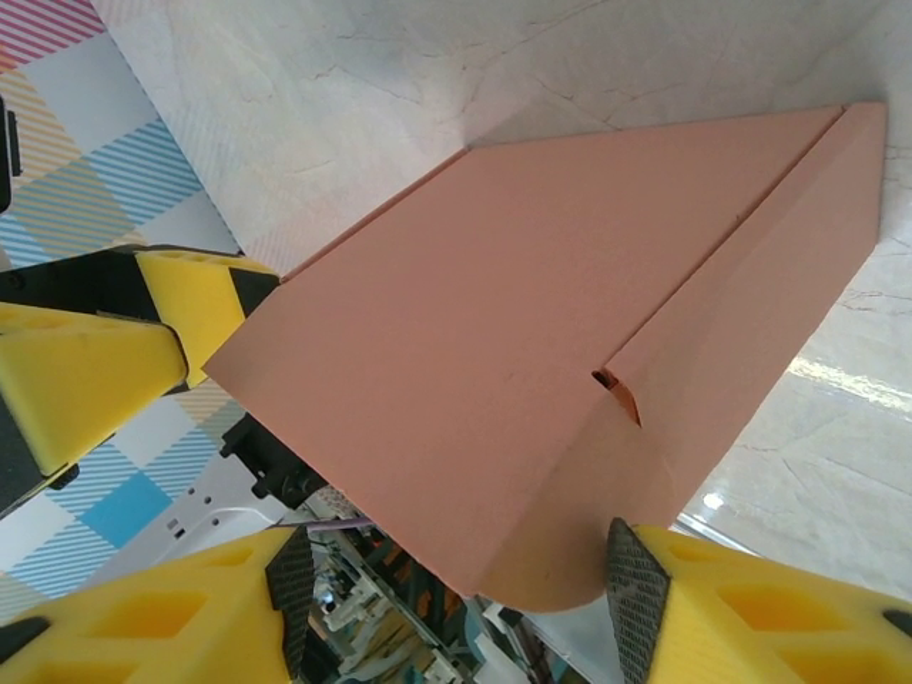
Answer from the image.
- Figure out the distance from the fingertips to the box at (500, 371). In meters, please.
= 0.037
